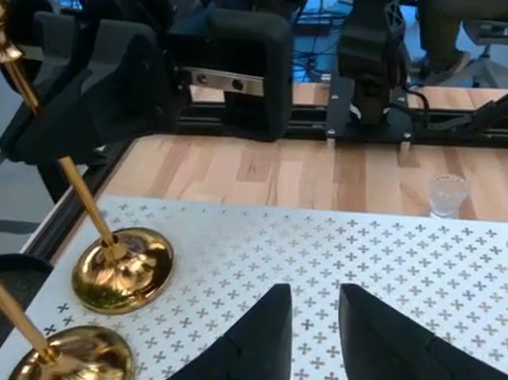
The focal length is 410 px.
Q1. Work out how much the end effector should move sideways and vertically to point at the gold stem at (x=12, y=65). Measure in inches. Return JSON. Count right and up as positive.
A1. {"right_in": -4.8, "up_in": 2.5}

Q2. By how much should the gripper move forward to bring its tips level with the gold stem at (x=12, y=65) in inches? Return JSON.
A2. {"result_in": 3.4}

